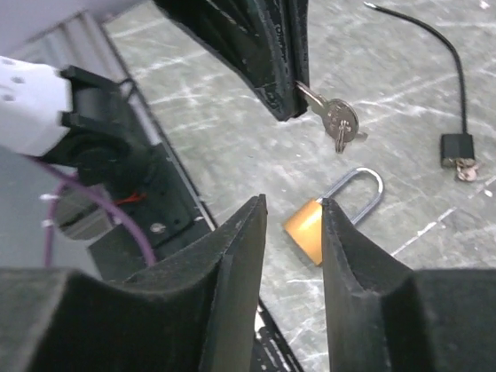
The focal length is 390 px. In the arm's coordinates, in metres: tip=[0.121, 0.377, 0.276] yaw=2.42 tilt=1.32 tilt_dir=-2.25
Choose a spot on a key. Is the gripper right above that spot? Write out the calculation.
Key: pixel (336, 114)
Spot straight below the gripper: (341, 287)
Offset right in the picture ≈ 0.019 m
Offset up in the picture ≈ 0.038 m
Picture right, in the arm's axes = (cos(yaw), sin(yaw)) = (cos(2.42), sin(2.42)) = (-0.751, 0.661)
Picture up, in the arm's axes = (-sin(yaw), cos(yaw)) = (-0.661, -0.751)
Move = offset right · picture right + offset up · picture up = 0.019 · (-0.751, 0.661) + 0.038 · (-0.661, -0.751) = (-0.039, -0.016) m
Goal = tip + move = (0.121, 0.377) + (-0.039, -0.016) = (0.082, 0.361) m
Distance to move = √((-0.039)² + (-0.016)²) = 0.042 m
Lined up (within 0.02 m)? 0.042 ≥ 0.02, so no
